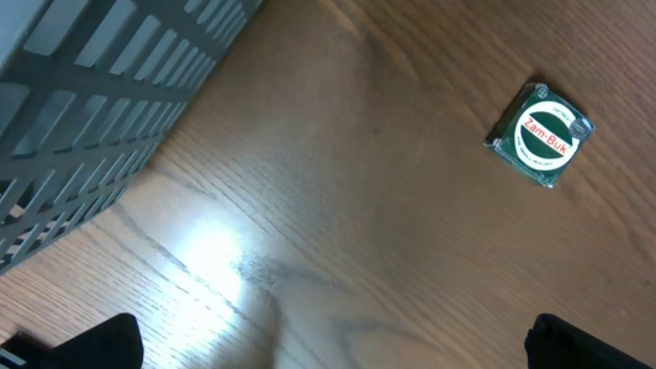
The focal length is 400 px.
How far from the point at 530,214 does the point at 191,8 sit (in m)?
0.32

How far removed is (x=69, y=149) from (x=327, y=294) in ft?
0.81

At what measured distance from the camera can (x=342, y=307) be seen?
1.188ft

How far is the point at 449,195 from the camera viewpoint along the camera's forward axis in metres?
0.35

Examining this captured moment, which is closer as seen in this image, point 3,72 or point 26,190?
point 3,72

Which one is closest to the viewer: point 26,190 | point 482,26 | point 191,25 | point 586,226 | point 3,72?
point 3,72

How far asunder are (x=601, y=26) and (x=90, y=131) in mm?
391

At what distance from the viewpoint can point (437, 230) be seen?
1.169 feet

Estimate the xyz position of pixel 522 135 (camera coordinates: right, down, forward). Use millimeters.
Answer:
(158, -40, 325)

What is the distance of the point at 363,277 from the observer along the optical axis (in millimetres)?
359

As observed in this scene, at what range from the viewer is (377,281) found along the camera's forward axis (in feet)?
1.18

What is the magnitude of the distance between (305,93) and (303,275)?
15.9 cm

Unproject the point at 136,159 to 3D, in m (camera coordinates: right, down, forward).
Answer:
(-0.139, -0.018, 0.292)

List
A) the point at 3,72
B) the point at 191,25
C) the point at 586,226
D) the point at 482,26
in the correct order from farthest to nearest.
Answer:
the point at 586,226, the point at 482,26, the point at 191,25, the point at 3,72

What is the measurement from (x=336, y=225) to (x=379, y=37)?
0.16 m

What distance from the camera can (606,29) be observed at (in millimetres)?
340

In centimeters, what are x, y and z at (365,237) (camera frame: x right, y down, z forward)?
(3.3, 4.7, 35.5)

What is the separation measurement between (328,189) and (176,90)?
14.7 cm

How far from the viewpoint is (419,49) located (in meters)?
0.34

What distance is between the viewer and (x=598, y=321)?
0.37 meters

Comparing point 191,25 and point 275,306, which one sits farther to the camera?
point 275,306

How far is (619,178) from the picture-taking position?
356 millimetres

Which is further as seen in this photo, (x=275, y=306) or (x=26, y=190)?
(x=275, y=306)
